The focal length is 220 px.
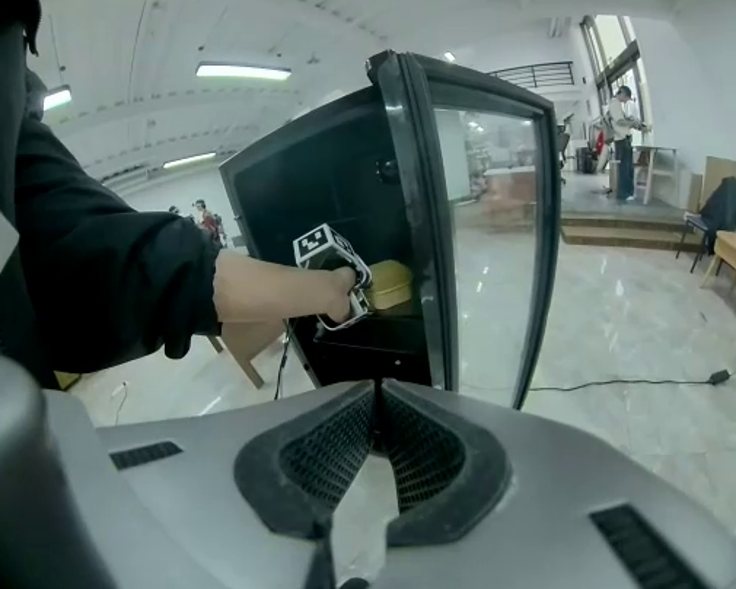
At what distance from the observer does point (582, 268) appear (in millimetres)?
1351

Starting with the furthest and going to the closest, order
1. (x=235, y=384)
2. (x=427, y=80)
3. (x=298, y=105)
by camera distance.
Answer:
(x=298, y=105), (x=235, y=384), (x=427, y=80)

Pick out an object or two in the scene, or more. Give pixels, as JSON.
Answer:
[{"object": "person", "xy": [623, 136]}, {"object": "door", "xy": [493, 238]}]

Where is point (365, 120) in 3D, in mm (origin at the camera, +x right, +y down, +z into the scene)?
(-5, -217, 228)

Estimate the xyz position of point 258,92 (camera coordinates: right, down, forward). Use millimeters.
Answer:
(-1803, -3169, 2494)

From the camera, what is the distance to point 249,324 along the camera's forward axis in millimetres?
1185

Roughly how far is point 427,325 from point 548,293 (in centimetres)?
38.5

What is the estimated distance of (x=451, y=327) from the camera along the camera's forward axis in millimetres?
261

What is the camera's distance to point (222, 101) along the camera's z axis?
228.7cm

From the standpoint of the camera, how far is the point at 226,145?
371.3 cm

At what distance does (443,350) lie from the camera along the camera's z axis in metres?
0.283

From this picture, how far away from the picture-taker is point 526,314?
18.87 inches

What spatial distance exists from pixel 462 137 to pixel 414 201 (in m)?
0.126

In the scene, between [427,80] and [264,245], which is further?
[264,245]

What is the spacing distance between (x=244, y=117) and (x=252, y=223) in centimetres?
458.4

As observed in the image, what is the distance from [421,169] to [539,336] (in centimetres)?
57.0

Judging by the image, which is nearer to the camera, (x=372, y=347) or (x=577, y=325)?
(x=372, y=347)

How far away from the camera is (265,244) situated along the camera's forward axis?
16.82 inches
